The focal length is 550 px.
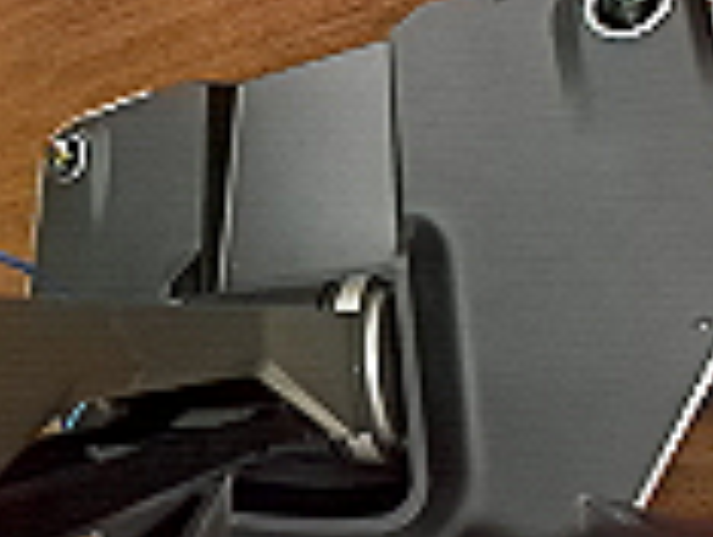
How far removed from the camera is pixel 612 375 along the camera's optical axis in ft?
1.218

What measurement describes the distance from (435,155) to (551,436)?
0.718 ft

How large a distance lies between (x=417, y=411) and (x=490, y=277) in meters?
0.108

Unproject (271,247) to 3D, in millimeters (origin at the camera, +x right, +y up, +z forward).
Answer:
(-80, 20, 508)

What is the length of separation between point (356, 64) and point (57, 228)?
35.4cm

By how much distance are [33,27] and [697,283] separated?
1107 mm

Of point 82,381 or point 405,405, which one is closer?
point 82,381

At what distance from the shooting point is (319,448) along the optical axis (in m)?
0.376

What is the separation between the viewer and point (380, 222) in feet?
1.531

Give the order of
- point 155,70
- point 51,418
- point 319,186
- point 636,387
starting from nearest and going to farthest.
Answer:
point 51,418 < point 636,387 < point 319,186 < point 155,70

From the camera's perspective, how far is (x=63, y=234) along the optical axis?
0.562m

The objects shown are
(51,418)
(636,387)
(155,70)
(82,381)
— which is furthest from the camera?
(155,70)

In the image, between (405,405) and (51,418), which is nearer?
(51,418)

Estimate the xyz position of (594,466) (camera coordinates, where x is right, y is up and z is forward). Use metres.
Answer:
(0.152, -0.128, 0.365)

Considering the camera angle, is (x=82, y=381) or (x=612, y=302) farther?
(x=612, y=302)

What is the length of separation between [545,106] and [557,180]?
0.059 m

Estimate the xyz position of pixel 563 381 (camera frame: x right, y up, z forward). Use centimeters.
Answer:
(13.7, -7.5, 37.7)

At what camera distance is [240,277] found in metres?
0.509

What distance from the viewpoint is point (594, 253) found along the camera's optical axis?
1.275ft

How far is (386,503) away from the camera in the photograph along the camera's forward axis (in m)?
0.380

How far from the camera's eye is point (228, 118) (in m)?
0.551

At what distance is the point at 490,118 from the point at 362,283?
16.0cm

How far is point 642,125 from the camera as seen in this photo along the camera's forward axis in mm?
395
